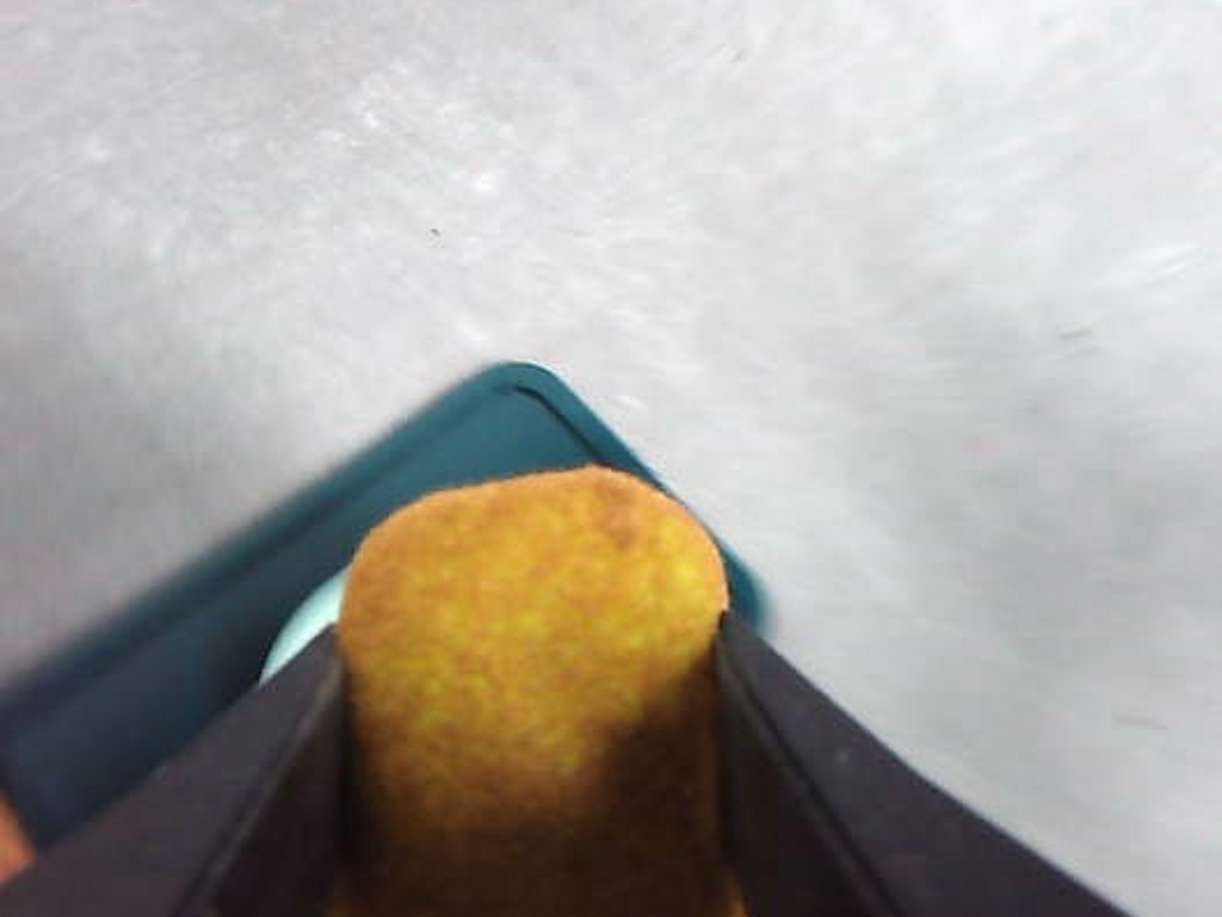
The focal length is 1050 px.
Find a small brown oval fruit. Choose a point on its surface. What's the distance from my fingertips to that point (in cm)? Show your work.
Where the fingertips would meet: at (544, 649), depth ≈ 12.3 cm
Small brown oval fruit: at (526, 626), depth ≈ 9.8 cm
Forward = object depth − fingertip depth = 9.8 − 12.3 = -2.5 cm
Right of the fingertips ≈ -0.2 cm
Down from the fingertips ≈ -0.8 cm
Total distance = √(forward² + right² + down²) = √((-2.5)² + (-0.2)² + (-0.8)²) = 2.6 cm
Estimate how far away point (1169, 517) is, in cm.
49.4
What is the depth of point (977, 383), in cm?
51.5
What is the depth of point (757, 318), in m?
0.510
